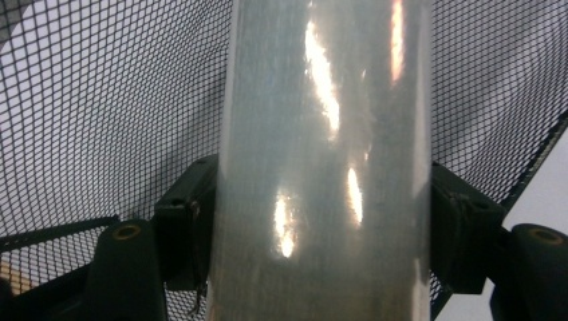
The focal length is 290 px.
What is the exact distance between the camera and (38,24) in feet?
0.69

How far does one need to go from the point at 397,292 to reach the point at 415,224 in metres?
0.02

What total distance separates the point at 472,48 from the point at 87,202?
0.27 metres

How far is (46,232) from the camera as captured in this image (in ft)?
0.48

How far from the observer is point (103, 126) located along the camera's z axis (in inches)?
8.05

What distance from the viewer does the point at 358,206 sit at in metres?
0.06

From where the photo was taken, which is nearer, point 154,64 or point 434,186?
point 434,186

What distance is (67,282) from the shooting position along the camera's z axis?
0.210ft

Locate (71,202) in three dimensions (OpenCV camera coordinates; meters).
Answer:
(-0.152, 0.031, 0.207)

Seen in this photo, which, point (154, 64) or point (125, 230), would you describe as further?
point (154, 64)

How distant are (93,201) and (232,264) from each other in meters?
0.18

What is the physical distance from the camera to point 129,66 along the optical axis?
202 mm

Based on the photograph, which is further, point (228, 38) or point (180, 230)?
point (228, 38)

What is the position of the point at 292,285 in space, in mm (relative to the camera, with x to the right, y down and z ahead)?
(2, 27, 63)

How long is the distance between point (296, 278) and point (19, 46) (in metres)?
0.27

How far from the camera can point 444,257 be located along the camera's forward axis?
0.07 meters

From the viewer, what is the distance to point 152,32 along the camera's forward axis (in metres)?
0.20

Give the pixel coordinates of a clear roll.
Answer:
(324, 159)
